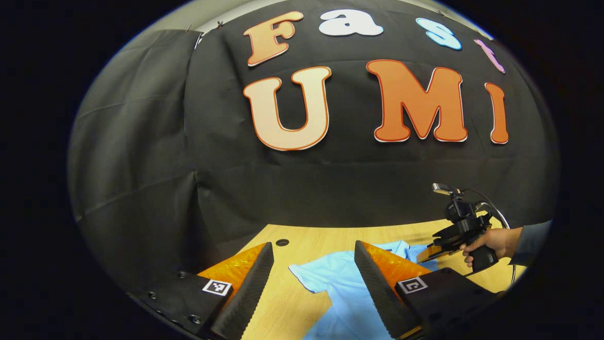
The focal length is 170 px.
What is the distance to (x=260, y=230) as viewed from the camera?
766 mm

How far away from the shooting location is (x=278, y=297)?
30.2 centimetres

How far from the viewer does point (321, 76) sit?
18.57 inches

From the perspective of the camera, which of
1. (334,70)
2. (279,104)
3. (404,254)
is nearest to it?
(404,254)

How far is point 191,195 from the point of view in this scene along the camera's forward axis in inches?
22.64

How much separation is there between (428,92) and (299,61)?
1.509ft

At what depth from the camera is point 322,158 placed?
1.864 ft

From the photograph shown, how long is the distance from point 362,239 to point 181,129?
903 mm

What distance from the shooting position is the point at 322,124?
0.522 meters

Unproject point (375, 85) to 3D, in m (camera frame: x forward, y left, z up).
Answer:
(0.425, -0.230, 0.311)

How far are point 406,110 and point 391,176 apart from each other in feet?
0.859

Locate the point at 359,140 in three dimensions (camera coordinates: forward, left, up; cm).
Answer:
(50.4, -18.6, 11.0)

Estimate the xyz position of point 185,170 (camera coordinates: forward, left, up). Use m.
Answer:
(0.571, 0.490, 0.005)

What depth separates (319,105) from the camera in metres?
0.506

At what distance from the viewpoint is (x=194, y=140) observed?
598 mm

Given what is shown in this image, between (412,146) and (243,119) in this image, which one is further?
(243,119)

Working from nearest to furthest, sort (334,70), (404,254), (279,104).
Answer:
1. (404,254)
2. (334,70)
3. (279,104)

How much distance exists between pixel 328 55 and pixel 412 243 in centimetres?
80.6

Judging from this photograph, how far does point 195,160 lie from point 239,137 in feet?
0.759

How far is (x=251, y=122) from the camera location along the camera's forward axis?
2.068 ft

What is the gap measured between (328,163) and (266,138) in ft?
0.841

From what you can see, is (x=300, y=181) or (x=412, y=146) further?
(x=300, y=181)

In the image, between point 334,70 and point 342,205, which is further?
point 342,205
